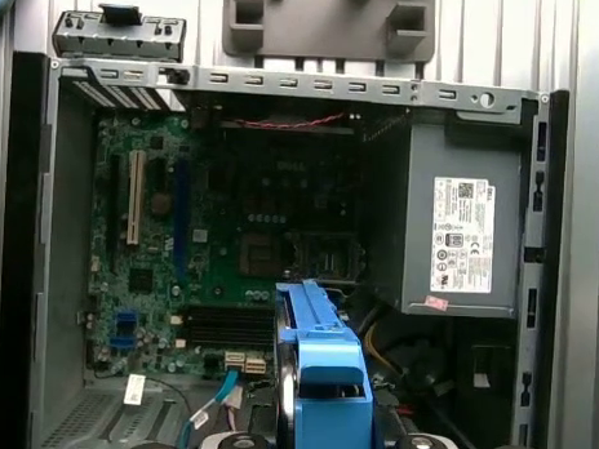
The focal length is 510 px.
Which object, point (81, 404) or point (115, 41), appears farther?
point (81, 404)

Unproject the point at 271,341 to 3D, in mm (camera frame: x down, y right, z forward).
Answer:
(107, -26, 471)

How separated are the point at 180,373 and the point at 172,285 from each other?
0.271ft

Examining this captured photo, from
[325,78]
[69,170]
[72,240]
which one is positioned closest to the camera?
[325,78]

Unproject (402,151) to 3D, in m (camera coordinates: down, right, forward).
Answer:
(-0.051, 0.072, 0.362)

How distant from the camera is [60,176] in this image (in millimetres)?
344

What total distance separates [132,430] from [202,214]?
0.624ft

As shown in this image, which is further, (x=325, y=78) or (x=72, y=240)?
(x=72, y=240)

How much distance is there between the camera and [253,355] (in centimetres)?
47.2

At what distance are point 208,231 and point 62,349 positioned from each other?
15.8cm

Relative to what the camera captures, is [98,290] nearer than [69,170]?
No

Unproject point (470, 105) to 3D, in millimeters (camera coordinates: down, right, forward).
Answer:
(-77, 111, 332)

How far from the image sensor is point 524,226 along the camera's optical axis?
344 mm

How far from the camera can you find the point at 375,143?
17.88 inches

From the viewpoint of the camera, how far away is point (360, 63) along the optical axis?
49.9cm

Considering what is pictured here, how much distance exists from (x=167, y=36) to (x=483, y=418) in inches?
14.77

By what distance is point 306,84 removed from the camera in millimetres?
322

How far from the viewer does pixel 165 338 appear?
47.0cm

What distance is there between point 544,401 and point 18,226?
1.173 feet

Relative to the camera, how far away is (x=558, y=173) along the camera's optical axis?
13.37 inches

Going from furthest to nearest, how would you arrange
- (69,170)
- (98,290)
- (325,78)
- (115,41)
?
(98,290)
(69,170)
(115,41)
(325,78)

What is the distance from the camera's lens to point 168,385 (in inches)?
18.72

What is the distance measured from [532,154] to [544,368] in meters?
0.143
